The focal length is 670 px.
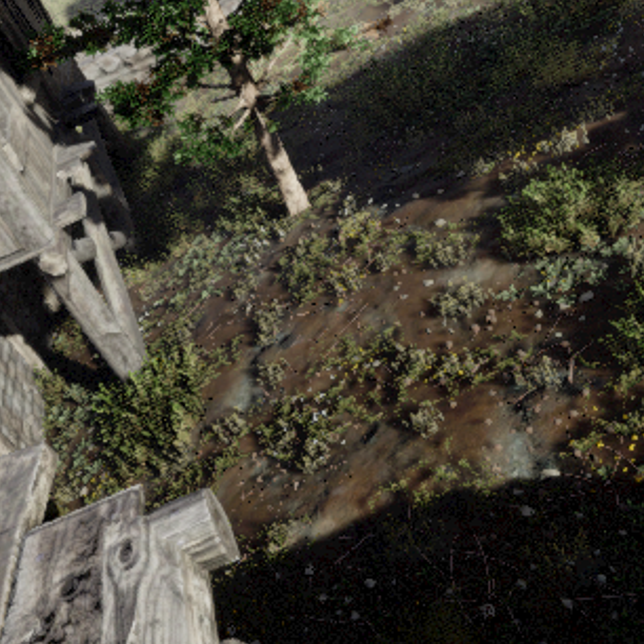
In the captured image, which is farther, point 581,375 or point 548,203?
point 548,203

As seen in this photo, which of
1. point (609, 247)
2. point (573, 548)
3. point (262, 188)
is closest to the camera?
point (573, 548)

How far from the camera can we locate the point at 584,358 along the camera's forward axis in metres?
6.63

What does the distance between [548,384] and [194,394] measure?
4273mm

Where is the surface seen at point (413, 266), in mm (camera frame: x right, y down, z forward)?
(1055, -641, 8628)

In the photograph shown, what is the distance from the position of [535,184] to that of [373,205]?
114 inches

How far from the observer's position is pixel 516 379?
663cm

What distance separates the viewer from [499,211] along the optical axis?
8521 millimetres

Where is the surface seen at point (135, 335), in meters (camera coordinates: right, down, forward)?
(-2.69, 0.21, 9.33)

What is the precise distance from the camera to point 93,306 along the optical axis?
8.03 m

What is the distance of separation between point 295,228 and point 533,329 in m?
4.77

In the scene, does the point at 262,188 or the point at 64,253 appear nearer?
the point at 64,253

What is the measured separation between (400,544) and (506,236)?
394cm

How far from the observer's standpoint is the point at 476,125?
10412 mm

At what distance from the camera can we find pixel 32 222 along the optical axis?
7.32 m

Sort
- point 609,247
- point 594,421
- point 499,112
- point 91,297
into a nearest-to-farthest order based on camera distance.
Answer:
point 594,421
point 609,247
point 91,297
point 499,112

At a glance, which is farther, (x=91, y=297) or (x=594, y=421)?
(x=91, y=297)

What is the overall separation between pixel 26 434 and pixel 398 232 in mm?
6090

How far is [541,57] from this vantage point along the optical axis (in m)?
10.5

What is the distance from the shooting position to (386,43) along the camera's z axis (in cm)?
1421

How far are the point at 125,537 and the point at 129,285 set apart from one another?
35.7 feet

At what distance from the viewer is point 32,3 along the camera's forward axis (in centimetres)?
1328

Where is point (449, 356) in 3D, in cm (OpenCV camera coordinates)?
(129, 40, 741)
